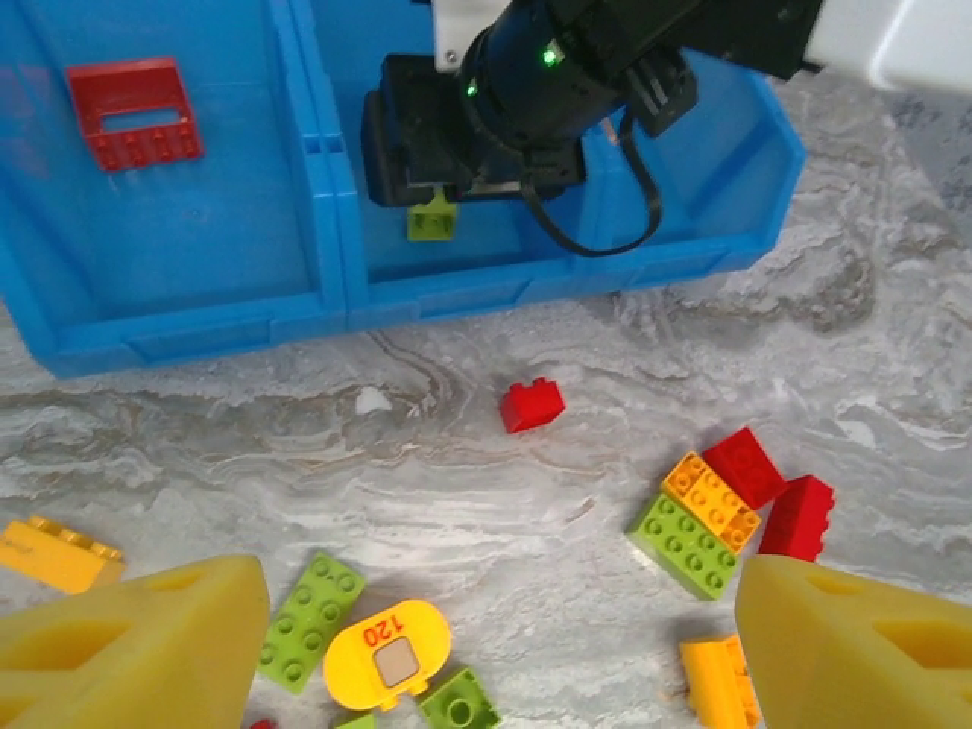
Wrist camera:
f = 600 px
To grab the long green brick at <312, 615>, should the gripper head left or right in the camera's view?
Left.
Which direction, right or left from the camera's perspective, does the little red brick at <532, 404> travel if someone pushes it directly away from the orange brick at <716, 497>?
Left.
If a cursor that belongs on the long green brick at <312, 615> sat on the orange brick at <716, 497> instead, which way would it be off, left or right?
Right.
